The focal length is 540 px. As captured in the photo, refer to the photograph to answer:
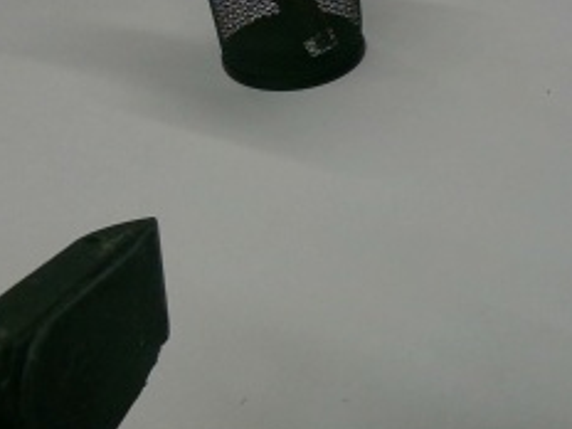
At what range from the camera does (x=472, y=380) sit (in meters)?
0.159

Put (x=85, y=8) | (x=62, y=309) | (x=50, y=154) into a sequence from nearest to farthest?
(x=62, y=309)
(x=50, y=154)
(x=85, y=8)

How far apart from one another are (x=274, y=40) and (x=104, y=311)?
223mm

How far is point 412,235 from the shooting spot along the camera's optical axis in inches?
8.03

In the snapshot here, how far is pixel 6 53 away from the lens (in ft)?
1.188

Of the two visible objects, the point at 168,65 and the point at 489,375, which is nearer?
the point at 489,375

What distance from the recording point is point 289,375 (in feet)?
0.564

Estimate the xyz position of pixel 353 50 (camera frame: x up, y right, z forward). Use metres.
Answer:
(0.090, 0.038, 0.291)

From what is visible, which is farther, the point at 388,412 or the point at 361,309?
the point at 361,309

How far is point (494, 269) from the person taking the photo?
0.608 feet

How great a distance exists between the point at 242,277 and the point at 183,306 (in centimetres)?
2.3

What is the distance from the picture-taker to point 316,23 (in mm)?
267

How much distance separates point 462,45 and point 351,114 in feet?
0.299

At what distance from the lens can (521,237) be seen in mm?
193

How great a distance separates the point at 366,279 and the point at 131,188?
0.117 m

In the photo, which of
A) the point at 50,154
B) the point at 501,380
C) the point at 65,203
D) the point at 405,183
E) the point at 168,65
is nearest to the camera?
the point at 501,380

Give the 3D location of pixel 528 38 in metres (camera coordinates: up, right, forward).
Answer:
(0.104, 0.143, 0.295)

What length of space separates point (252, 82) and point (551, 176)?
0.162m

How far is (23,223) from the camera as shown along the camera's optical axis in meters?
0.244

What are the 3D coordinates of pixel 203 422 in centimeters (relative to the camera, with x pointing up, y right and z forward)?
(-6.2, -2.4, 16.7)

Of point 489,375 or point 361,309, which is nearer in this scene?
point 489,375

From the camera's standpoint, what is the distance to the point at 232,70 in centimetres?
29.9

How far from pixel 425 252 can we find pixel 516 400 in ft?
0.208
